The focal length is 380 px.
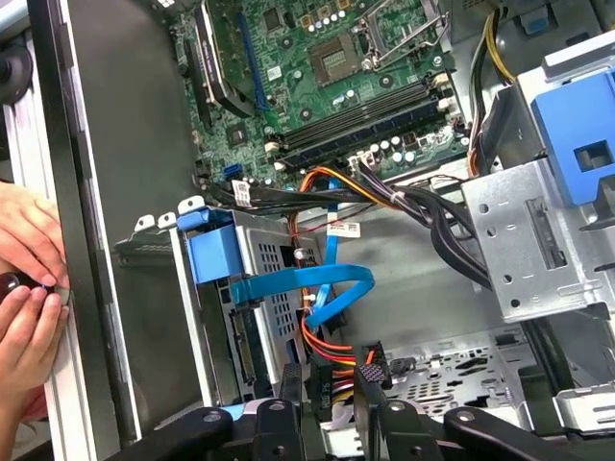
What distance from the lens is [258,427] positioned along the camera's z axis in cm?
10.0

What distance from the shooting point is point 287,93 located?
1.172ft

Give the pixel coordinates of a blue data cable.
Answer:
(327, 279)

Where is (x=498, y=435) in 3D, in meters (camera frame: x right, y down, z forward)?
(0.051, 0.053, 0.099)

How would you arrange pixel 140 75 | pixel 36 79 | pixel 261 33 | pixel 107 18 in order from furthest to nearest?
pixel 36 79 → pixel 261 33 → pixel 140 75 → pixel 107 18

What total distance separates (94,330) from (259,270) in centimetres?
9.8

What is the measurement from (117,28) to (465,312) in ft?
1.21

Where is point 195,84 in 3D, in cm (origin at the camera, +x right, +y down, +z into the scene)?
(-11.2, -15.3, 38.4)

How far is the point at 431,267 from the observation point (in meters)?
0.32

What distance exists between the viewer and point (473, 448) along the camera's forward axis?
103 mm

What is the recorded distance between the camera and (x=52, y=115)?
235 mm

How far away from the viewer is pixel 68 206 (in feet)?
0.74

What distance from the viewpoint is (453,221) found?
9.14 inches

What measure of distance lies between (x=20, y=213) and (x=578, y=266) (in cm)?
53.7

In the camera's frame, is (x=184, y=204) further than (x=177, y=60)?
No

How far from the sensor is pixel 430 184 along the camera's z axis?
1.028ft

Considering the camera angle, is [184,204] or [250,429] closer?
[250,429]

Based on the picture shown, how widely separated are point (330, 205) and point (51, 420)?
1.444ft
